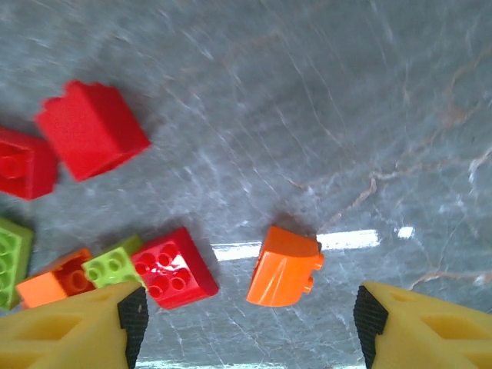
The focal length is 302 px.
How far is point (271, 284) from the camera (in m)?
0.152
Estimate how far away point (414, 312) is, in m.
0.070
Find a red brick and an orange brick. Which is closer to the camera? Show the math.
Red brick: at (173, 267), depth ~ 17.1 cm
Orange brick: at (284, 266), depth ~ 14.9 cm
Compare the depths: 14.9 < 17.1
Closer to the camera: orange brick
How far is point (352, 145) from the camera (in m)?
0.157
